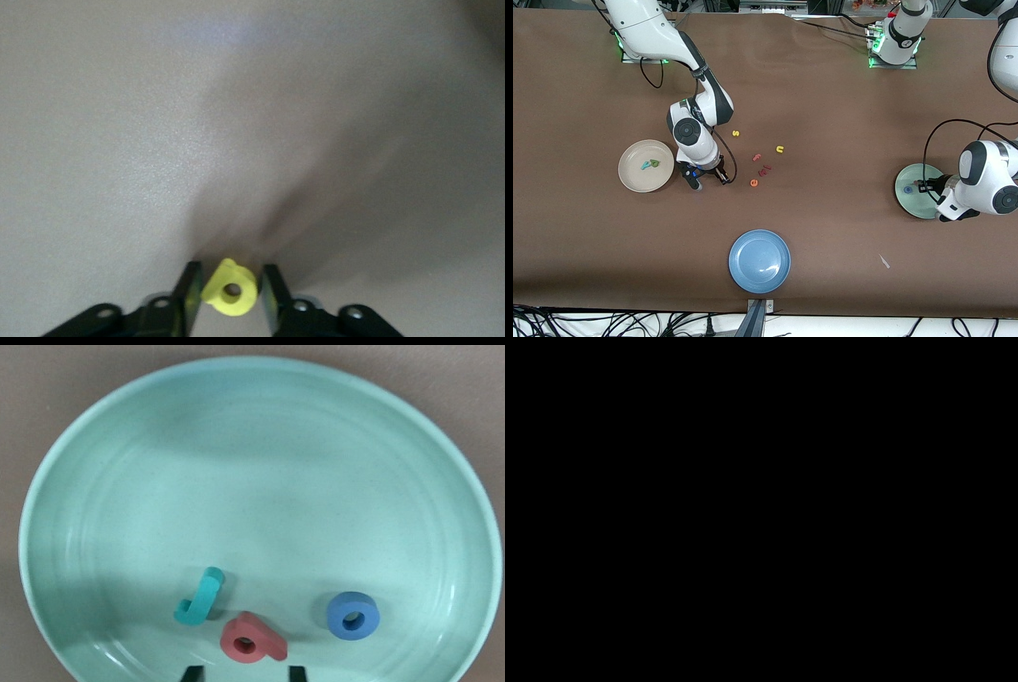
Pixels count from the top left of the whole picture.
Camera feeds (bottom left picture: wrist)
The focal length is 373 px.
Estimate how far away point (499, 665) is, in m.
0.201
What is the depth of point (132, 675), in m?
0.197
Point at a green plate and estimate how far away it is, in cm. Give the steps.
Location: (245, 455)
Edge pixels: (35, 617), (483, 489)
Size in pixels = √((483 − 35)² + (617 − 489)²) = 466 px
True size ≈ 18.8 cm
Distance = focal length × true size / size in pixels = 373 × 18.8 / 466 = 15.0 cm
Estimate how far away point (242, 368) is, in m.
0.120
